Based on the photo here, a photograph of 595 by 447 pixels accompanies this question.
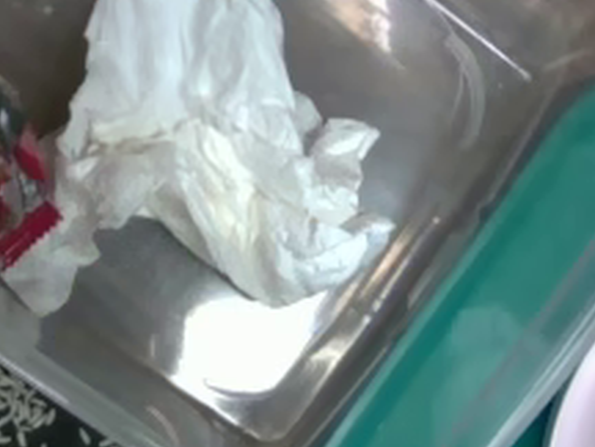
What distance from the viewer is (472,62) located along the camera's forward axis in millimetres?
332

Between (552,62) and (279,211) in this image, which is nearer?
(279,211)

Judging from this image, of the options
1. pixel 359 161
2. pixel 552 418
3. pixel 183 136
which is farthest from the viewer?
pixel 552 418

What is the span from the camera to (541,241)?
11.86 inches

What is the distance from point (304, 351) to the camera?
316 mm

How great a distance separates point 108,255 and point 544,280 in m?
0.135

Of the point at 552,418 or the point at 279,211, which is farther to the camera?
the point at 552,418

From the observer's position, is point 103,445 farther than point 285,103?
Yes

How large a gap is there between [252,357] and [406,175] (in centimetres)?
8.2

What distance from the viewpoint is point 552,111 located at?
33.3 centimetres

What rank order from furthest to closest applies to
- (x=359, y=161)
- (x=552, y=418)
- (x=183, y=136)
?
(x=552, y=418), (x=359, y=161), (x=183, y=136)

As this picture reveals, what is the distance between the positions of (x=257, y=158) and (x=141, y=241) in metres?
0.055

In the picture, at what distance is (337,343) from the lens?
31.9 cm

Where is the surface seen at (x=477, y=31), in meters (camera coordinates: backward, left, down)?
(-0.333, -0.058, -0.064)

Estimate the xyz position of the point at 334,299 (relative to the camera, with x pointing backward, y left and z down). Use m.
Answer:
(-0.319, -0.012, 0.027)

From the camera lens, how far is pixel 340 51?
0.321 meters

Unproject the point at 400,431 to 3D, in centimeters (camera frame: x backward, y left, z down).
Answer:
(-29.5, -3.2, 6.7)

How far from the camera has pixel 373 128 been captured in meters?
0.298

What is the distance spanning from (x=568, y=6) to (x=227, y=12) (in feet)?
0.397

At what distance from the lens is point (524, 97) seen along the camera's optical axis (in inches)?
13.23

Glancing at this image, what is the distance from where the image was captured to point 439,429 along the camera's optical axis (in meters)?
0.262

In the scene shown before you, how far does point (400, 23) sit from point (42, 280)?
0.151 meters
